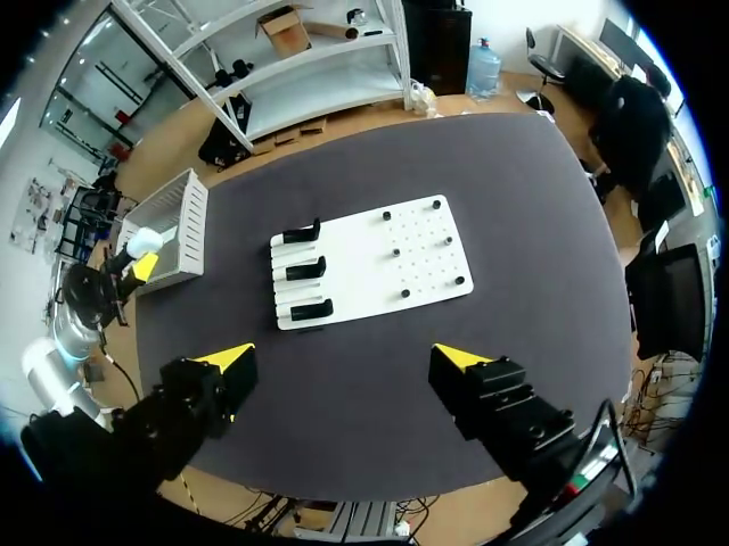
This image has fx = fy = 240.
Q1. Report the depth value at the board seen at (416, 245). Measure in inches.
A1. about 13.5 inches

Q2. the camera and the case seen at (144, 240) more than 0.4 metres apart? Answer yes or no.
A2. no

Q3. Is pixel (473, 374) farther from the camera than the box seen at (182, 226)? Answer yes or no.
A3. no

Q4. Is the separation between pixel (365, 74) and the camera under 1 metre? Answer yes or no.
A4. no

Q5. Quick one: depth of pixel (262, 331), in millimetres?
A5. about 368 millimetres

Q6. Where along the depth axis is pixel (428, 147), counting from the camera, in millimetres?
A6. about 388 millimetres

